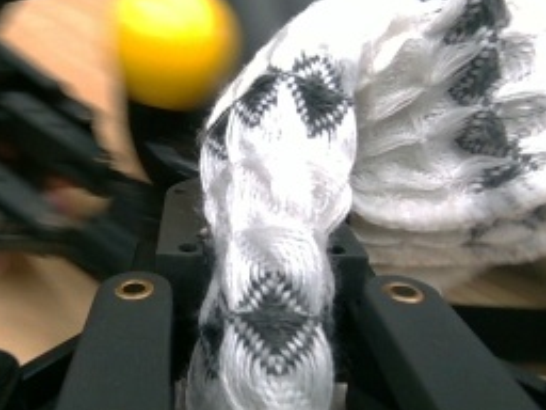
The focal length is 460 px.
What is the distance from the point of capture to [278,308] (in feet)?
0.230

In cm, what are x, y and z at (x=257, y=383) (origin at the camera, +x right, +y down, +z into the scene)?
(-0.2, 2.6, 6.7)

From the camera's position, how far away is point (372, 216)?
0.390 feet

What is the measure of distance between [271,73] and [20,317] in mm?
174

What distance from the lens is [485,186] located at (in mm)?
113

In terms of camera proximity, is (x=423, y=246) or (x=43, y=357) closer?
(x=43, y=357)

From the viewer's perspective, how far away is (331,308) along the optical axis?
0.264ft

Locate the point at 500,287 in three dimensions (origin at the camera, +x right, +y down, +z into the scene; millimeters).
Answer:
(112, 41, 251)

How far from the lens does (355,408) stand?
0.079 m

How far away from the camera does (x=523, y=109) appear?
109 millimetres

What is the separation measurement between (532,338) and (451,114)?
171 millimetres

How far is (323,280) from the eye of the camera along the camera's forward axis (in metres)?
0.074

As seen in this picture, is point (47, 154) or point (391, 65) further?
point (47, 154)

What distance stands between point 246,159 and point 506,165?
0.066m

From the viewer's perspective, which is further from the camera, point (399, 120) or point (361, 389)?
point (399, 120)

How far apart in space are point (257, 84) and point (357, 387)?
0.178 ft

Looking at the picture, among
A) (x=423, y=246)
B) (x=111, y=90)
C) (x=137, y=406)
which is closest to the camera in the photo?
(x=137, y=406)

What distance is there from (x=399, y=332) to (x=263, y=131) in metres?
0.037

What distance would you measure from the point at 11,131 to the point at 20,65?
27 mm

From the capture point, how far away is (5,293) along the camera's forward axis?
0.654ft

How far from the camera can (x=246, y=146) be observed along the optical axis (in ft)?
0.258

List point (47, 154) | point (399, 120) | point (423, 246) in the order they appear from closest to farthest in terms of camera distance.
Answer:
point (399, 120), point (423, 246), point (47, 154)

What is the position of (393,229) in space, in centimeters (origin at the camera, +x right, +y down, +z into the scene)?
(3.0, 0.6, 12.5)
